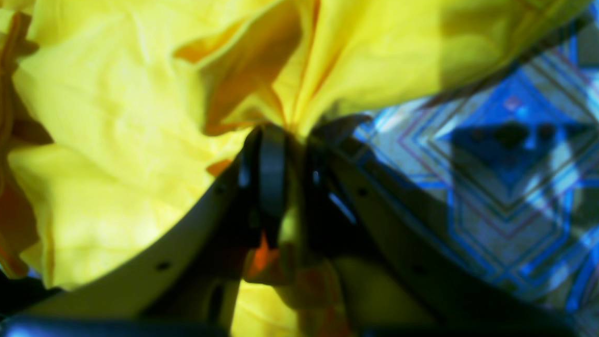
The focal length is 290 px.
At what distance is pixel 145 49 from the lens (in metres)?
0.124

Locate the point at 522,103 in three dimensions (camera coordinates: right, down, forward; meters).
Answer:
(0.075, -0.022, 0.098)

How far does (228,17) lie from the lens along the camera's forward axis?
0.111 m

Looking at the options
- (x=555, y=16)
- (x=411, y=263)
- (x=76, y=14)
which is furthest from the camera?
(x=76, y=14)

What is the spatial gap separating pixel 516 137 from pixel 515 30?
3.6cm

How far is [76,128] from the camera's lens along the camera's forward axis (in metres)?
0.134

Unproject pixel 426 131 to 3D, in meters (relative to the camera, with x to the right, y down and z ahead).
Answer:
(0.048, -0.014, 0.110)

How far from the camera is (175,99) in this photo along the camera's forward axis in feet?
0.413

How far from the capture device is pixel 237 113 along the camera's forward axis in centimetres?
11.1

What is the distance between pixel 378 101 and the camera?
0.100 meters

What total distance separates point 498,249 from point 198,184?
0.125m

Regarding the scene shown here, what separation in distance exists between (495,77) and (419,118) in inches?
1.05

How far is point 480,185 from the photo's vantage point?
0.107 metres

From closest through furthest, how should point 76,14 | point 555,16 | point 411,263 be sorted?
point 411,263, point 555,16, point 76,14

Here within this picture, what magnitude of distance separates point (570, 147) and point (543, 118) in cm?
1.3

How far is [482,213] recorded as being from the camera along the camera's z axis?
109mm

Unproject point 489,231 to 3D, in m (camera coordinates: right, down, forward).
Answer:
(0.071, 0.024, 0.110)

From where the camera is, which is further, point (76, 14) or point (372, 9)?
point (76, 14)

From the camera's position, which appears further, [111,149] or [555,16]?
[111,149]

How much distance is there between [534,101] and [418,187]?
0.154 ft

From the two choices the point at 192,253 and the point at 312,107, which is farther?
the point at 312,107

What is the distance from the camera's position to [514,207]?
0.347 ft

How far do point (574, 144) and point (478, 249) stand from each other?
0.047 metres
